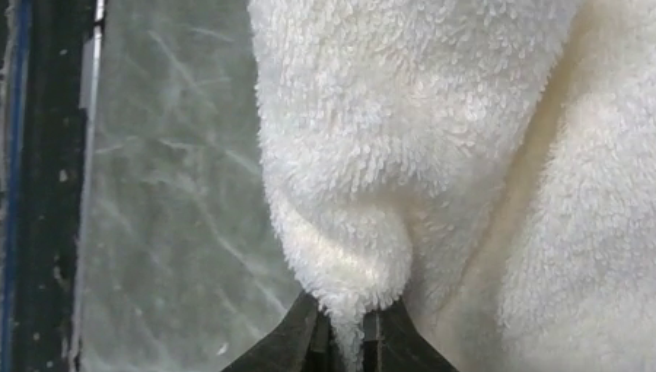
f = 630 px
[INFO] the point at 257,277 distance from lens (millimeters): 210
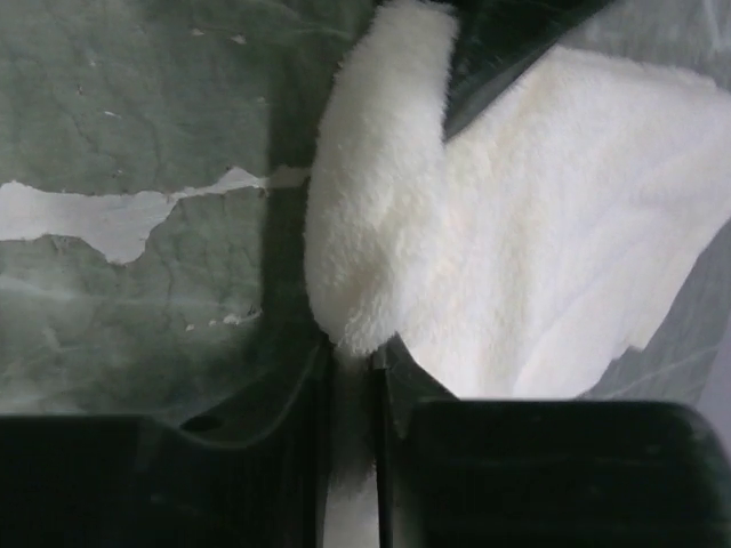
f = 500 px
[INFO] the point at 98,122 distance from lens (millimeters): 97
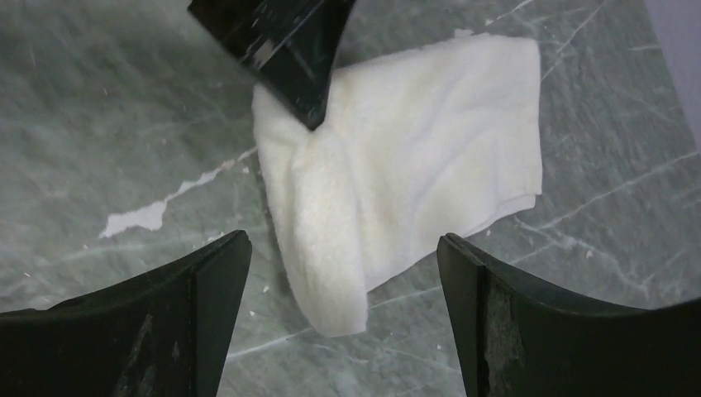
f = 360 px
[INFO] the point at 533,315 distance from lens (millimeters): 68
